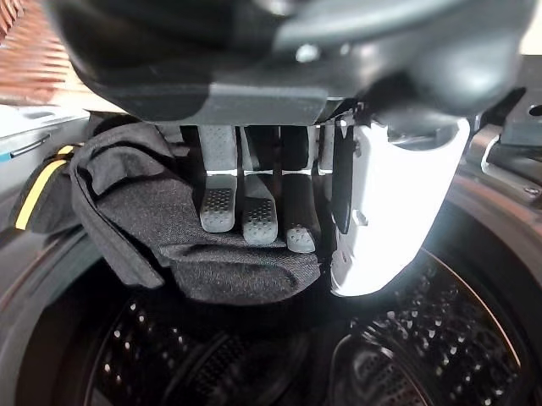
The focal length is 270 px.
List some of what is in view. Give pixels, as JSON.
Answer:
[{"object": "perforated drum", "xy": [253, 363]}]

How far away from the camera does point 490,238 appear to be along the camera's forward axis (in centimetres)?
20.9

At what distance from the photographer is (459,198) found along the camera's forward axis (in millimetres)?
242
